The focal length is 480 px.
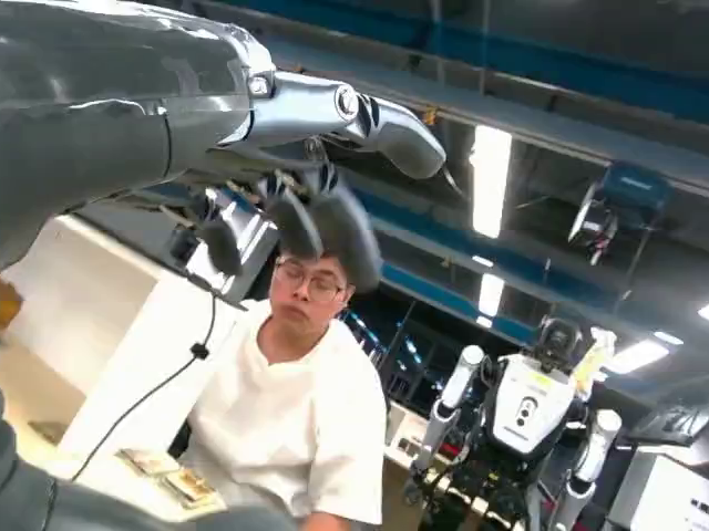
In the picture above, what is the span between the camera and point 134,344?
571 mm

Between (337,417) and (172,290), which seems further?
(337,417)

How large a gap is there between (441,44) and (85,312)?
2.287m

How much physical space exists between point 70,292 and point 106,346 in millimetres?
145

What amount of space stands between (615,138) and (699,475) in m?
4.655

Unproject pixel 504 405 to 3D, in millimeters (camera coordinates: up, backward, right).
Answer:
(-576, -1990, 613)

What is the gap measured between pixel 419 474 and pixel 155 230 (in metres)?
1.986

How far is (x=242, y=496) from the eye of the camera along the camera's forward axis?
3.131 feet

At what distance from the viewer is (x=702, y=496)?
5131mm

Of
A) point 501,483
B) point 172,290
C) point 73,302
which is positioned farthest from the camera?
point 501,483

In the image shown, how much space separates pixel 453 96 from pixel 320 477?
2271 millimetres

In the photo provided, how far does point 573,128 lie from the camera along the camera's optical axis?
8.053 feet

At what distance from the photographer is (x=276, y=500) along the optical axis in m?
0.951

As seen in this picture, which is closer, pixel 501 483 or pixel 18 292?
pixel 18 292

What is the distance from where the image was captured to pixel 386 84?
276.2 cm

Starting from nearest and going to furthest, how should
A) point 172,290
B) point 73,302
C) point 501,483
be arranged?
point 172,290 → point 73,302 → point 501,483

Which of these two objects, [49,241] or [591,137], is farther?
[591,137]

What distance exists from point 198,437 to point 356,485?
351 mm

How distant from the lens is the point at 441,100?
2.661m

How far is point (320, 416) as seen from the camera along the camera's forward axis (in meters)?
0.960

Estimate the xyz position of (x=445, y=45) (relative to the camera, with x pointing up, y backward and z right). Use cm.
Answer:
(114.3, -250.0, 47.1)

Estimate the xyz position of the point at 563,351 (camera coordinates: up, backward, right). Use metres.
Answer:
(-0.375, -2.127, 0.905)

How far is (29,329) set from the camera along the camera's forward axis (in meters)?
0.851
